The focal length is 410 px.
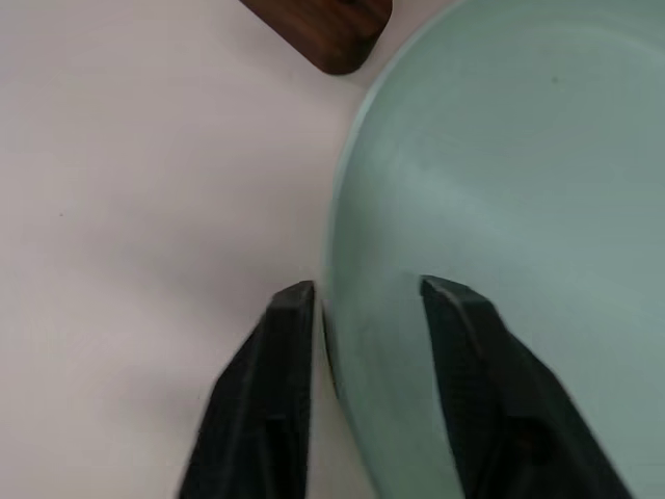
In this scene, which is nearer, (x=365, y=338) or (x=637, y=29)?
(x=365, y=338)

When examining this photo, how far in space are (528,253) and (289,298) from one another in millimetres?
71

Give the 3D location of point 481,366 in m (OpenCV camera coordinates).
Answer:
(0.025, 0.019, 0.067)

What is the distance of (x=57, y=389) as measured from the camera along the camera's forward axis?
3.82 inches

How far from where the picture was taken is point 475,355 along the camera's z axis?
69 mm

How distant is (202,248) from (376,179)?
49 millimetres

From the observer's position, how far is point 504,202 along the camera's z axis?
0.113 meters

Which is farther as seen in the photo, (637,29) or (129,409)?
(637,29)

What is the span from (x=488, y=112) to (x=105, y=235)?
10.8 centimetres

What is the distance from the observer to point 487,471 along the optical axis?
0.220 feet

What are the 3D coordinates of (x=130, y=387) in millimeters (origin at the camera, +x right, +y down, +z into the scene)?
(-48, 34, 100)

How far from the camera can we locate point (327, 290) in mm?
97

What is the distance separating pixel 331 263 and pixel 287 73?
0.191 ft

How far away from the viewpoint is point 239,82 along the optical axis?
114mm

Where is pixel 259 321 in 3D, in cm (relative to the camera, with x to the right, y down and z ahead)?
(-1.3, 1.4, 7.7)

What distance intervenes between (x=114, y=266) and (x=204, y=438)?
60 mm

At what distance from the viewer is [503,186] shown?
113 mm

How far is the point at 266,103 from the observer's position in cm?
11.5

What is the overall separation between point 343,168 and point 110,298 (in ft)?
0.220

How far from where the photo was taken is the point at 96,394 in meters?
0.098

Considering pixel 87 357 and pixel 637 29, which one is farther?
pixel 637 29
